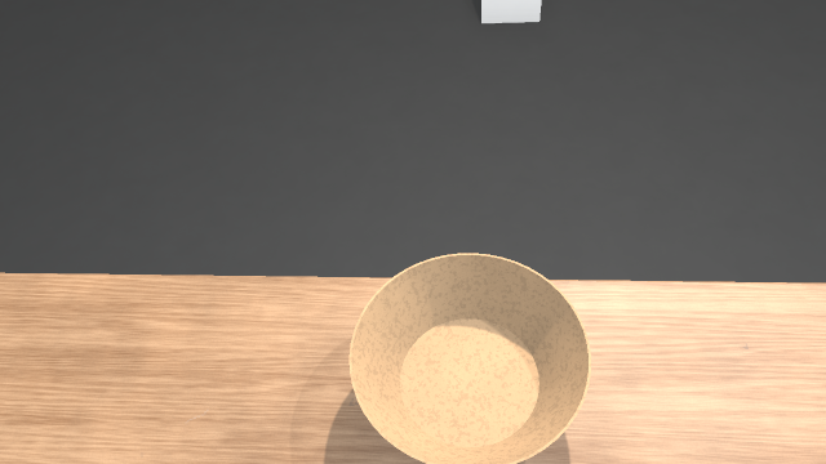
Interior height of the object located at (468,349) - 28 mm
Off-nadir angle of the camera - 38°
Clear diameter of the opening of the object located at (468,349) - 97 mm
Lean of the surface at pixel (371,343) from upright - 32°
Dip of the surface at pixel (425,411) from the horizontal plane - 0°
